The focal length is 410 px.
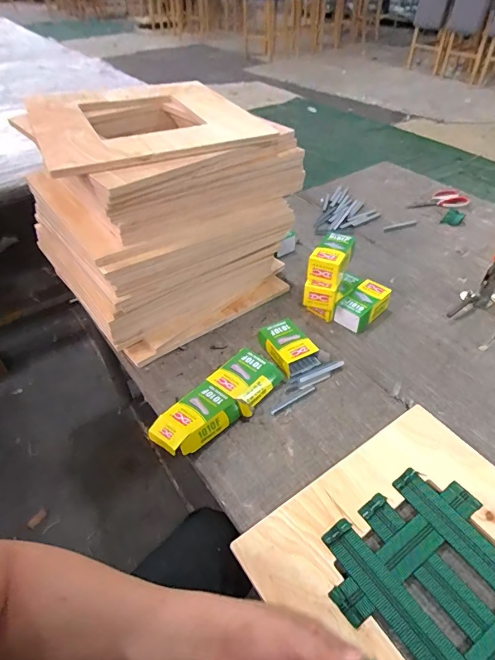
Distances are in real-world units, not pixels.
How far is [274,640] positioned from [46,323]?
5.348ft

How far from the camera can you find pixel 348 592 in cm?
52.0

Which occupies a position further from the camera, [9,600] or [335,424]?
[335,424]

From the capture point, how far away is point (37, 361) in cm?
153.8

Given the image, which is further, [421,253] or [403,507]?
[421,253]

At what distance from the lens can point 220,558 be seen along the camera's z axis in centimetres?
58.4

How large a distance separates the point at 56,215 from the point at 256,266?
0.443 m

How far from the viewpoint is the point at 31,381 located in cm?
149.1

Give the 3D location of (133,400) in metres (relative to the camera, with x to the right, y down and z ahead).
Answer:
(-0.378, 0.234, 1.364)

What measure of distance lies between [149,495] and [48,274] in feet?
4.294

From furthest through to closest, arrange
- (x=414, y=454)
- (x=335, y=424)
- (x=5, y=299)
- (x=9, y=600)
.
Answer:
(x=5, y=299) → (x=335, y=424) → (x=414, y=454) → (x=9, y=600)

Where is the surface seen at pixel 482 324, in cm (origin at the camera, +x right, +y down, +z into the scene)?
(50.4, -1.2, 89.4)

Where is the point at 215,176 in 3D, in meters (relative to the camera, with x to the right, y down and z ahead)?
(-0.057, -0.271, 0.734)

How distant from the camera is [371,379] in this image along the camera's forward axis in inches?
31.00

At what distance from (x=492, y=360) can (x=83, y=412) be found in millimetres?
1172

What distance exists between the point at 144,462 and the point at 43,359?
0.617 m

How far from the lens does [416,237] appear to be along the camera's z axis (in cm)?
115.5

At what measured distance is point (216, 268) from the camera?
0.840 meters

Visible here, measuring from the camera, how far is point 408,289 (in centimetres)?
100.6

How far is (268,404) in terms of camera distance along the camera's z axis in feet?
2.463

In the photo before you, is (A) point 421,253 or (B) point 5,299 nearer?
(A) point 421,253

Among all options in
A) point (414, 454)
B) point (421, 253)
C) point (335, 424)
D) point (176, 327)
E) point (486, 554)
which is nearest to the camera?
point (486, 554)

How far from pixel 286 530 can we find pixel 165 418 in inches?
10.22
